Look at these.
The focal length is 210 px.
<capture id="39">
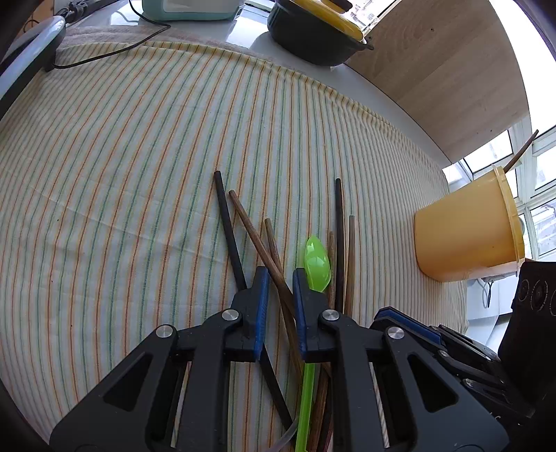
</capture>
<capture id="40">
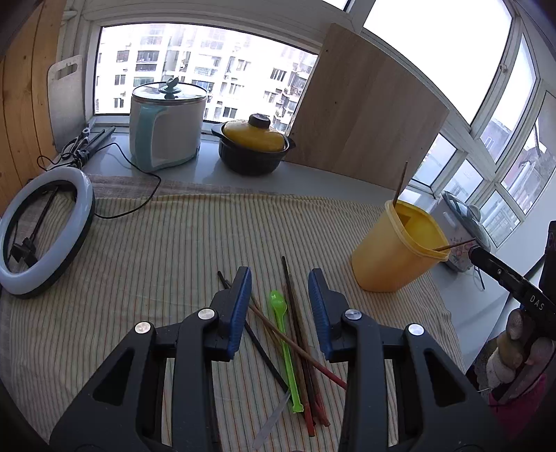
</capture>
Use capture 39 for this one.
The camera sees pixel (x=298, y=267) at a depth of 5.7 inches.
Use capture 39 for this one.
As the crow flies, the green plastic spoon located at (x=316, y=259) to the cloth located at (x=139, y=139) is 5.8 inches.
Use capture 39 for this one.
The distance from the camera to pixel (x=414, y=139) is 14.8 inches.
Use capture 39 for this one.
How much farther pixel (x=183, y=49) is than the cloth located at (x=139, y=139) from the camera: 1.5 inches.
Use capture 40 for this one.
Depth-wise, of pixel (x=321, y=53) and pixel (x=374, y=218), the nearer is pixel (x=321, y=53).
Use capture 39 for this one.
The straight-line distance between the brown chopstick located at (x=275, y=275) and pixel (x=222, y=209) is 2.0 inches.
